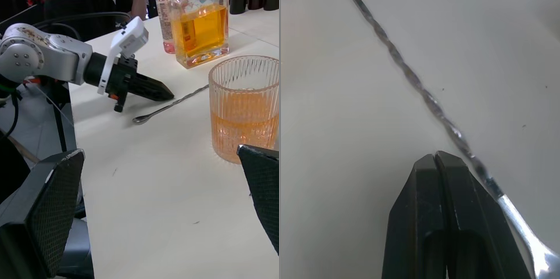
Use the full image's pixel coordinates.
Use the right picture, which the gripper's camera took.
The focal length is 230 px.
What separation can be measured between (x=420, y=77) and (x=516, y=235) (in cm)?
8.5

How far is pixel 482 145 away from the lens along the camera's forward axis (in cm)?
10.4

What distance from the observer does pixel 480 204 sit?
0.063 metres

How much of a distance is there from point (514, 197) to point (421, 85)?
69 millimetres

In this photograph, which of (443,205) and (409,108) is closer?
(443,205)

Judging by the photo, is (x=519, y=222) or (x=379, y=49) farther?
(x=379, y=49)

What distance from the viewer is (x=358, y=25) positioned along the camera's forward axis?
14.2cm

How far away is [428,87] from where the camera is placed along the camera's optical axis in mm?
118

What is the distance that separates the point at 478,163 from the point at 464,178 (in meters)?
0.033

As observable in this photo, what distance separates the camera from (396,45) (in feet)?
0.434

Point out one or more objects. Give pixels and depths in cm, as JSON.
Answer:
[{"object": "twisted spoon stem", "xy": [433, 105], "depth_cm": 11.4}]

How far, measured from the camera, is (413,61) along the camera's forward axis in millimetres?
126

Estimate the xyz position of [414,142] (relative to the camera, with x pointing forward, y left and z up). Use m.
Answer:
(0.105, 0.002, -0.001)

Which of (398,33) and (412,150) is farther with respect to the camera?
(398,33)

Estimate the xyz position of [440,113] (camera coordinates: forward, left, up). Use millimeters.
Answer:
(112, -10, 13)

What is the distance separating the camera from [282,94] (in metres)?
0.124

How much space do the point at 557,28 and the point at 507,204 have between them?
0.384 ft

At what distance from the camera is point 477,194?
2.59 inches
